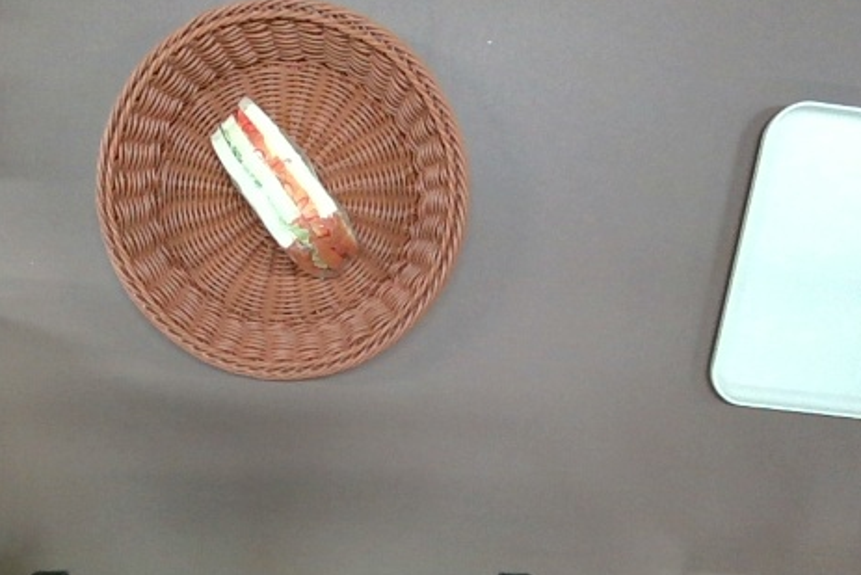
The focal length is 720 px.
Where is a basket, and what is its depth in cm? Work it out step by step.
Pixel: (164, 252)
Endpoints: (97, 188), (467, 188)
Span in the image = 467 - 97 = 370 px
Physical span ≈ 29.1 cm
Distance from the camera = focal length × physical span / span in the image = 720 × 29.1 / 370 = 56.6 cm
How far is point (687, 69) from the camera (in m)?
0.603
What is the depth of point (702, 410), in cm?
66.4
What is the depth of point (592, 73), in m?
0.603
